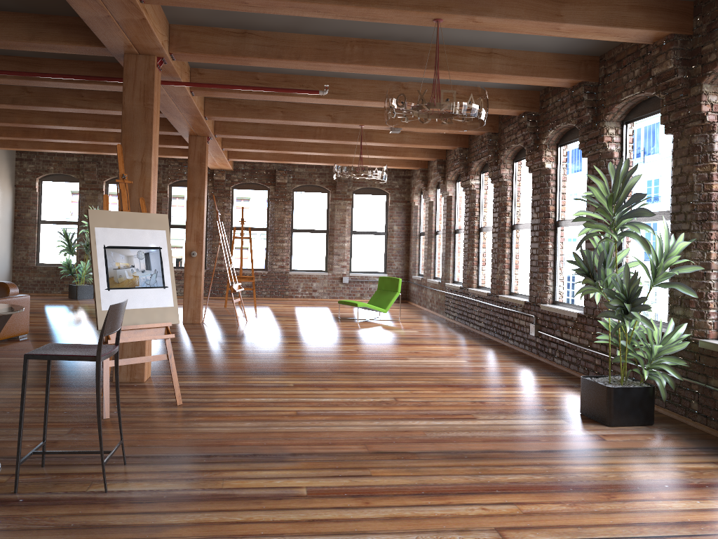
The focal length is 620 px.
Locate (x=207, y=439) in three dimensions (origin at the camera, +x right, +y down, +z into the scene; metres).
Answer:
(-1.02, 1.34, 4.19)

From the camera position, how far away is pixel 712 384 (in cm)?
471

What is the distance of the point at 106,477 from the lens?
347 centimetres

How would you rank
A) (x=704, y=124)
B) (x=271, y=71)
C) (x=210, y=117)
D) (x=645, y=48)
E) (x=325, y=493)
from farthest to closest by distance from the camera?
(x=210, y=117) → (x=271, y=71) → (x=645, y=48) → (x=704, y=124) → (x=325, y=493)

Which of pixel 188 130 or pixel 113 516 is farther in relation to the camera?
pixel 188 130

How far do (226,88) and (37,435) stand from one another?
400 cm

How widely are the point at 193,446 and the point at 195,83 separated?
4.10 metres

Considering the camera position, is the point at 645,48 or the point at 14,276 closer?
the point at 645,48

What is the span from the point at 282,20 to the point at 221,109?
3.37m

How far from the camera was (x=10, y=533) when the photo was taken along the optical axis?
109 inches

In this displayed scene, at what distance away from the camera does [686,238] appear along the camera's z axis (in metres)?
5.07

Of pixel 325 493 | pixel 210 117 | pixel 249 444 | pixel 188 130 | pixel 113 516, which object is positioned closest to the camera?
pixel 113 516

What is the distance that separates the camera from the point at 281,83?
24.5 feet

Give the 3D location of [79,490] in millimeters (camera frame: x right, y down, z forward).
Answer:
(-1474, 1318, 3276)

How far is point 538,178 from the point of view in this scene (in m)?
7.99

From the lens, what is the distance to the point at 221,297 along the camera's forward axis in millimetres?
14974

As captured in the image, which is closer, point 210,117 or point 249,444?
point 249,444

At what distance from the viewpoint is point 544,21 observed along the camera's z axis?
4.84 metres

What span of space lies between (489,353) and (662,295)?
2.87 metres

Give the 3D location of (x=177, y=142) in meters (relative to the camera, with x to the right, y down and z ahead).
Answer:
(-3.39, -1.84, 11.59)

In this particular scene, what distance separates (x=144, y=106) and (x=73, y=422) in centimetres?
291

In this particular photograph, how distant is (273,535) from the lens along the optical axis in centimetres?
284

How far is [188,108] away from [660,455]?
6.64m
